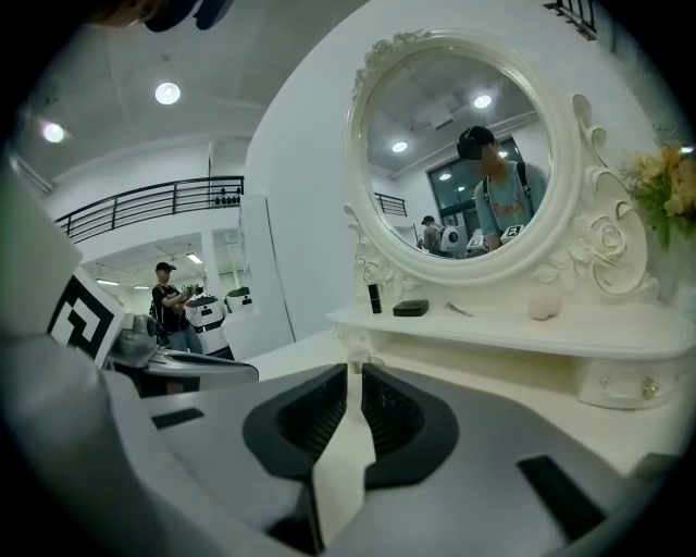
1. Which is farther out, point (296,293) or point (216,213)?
Point (216,213).
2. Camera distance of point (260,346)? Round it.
5 feet.
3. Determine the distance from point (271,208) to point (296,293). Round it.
3 feet.
